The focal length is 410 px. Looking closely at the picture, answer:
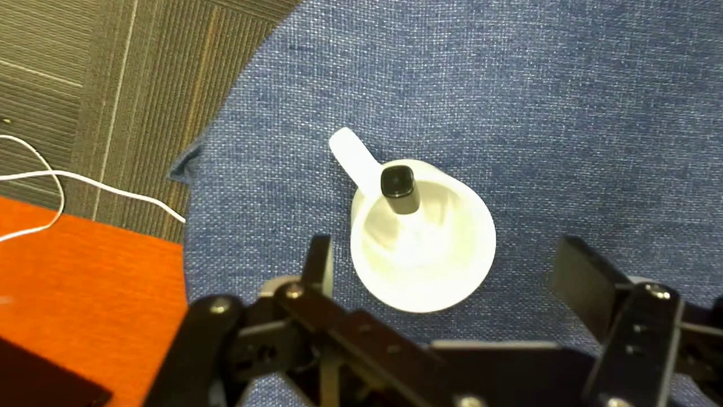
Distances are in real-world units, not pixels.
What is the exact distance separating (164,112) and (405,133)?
840 millimetres

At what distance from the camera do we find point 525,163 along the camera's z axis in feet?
1.18

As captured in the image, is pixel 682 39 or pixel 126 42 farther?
pixel 126 42

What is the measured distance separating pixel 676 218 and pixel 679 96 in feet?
0.36

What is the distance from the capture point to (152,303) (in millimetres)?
1107

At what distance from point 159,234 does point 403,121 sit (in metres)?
0.92

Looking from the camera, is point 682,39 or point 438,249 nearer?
point 438,249

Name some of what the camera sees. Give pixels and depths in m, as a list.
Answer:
- marker (398, 184): 0.213 m

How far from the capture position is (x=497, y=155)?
35.8cm

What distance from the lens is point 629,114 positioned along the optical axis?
1.168 feet

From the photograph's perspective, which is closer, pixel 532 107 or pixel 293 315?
pixel 293 315

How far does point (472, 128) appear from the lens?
1.157 ft

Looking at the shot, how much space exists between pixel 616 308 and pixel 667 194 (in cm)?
32.1

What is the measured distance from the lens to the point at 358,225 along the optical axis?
0.25m

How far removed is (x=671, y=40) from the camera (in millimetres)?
345

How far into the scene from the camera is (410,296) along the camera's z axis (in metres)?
0.26

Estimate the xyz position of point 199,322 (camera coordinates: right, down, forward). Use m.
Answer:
(-0.039, 0.029, 0.101)

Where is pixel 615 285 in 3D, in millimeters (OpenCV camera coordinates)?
(77, 25, 125)
